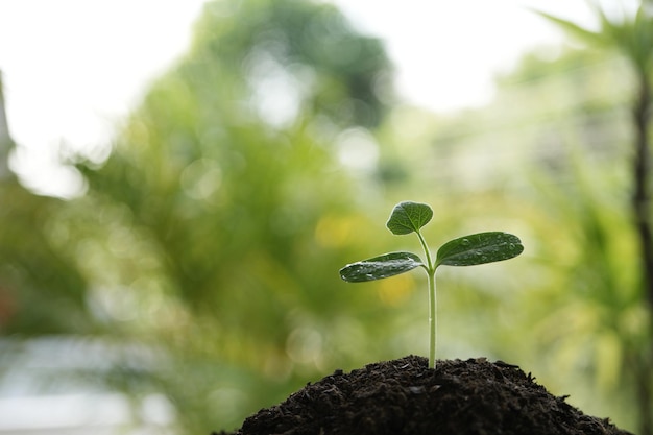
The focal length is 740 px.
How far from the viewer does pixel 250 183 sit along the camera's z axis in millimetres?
2141

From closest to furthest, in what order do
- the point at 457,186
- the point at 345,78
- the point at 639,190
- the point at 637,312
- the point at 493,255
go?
the point at 493,255
the point at 639,190
the point at 637,312
the point at 457,186
the point at 345,78

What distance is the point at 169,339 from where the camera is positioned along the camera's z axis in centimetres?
204

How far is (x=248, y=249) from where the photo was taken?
2064mm

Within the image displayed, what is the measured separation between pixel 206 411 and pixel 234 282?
351mm

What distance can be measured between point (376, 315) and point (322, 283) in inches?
8.4

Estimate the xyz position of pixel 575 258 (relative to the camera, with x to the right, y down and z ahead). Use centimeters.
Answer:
(61, 10, 183)

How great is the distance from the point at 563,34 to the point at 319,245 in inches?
33.1

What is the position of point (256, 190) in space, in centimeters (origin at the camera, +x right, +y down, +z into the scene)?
(-20, -8, 214)

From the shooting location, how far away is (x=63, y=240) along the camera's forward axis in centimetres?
202

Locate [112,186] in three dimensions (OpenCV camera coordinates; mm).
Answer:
(-557, -81, 1932)

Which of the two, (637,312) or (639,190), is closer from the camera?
(639,190)

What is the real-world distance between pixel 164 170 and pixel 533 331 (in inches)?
43.6

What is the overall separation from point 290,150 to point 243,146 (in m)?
0.15

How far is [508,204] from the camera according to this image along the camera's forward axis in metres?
2.29

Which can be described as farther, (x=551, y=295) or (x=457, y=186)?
(x=457, y=186)

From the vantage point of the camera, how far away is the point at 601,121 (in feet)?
13.5

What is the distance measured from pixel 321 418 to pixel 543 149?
177 inches

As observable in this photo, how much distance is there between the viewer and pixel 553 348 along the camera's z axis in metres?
2.23

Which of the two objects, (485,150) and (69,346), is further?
(485,150)

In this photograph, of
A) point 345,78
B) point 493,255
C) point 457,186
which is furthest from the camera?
point 345,78

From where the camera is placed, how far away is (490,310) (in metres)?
2.31

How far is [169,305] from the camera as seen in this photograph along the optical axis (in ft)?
7.09
